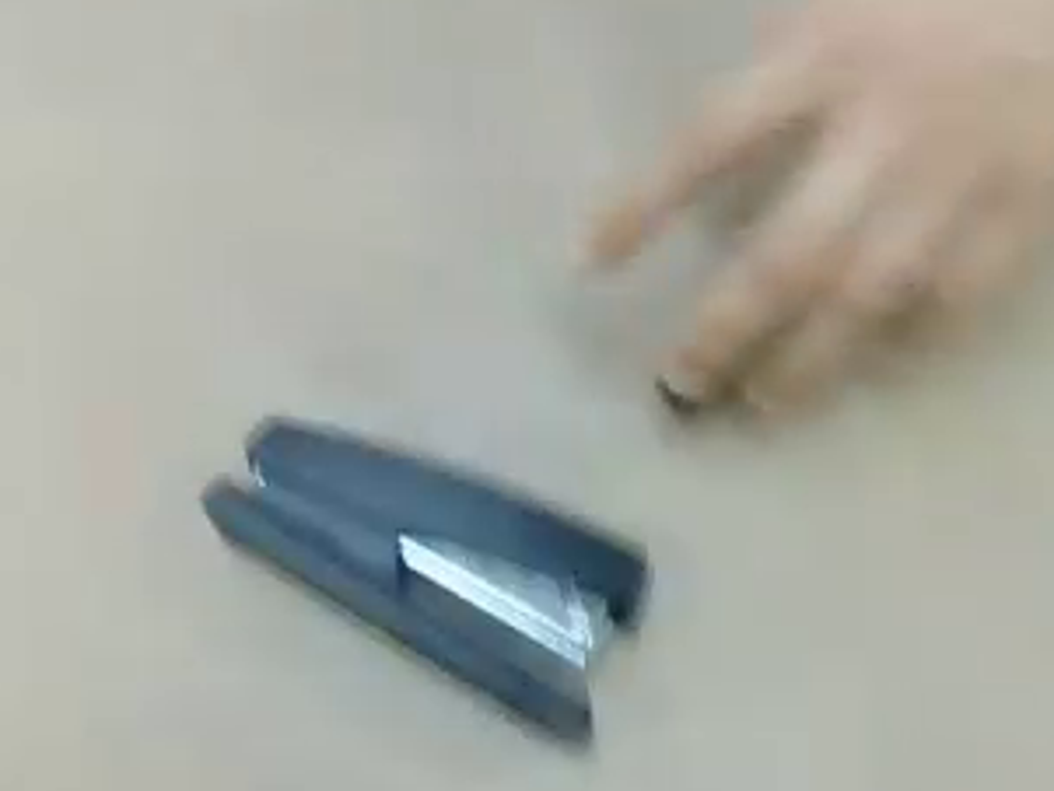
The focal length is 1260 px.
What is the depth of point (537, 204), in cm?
38.2
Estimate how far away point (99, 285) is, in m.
0.378
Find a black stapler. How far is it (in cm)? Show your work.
Location: (477, 575)
Edges: (249, 482), (605, 646)
Span in pixels = √((605 − 249)² + (646 − 482)²) = 392 px
Real span ≈ 10.6 cm
Distance = focal length × real span / span in pixels = 1260 × 10.6 / 392 = 34.1 cm
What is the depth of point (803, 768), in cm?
34.5
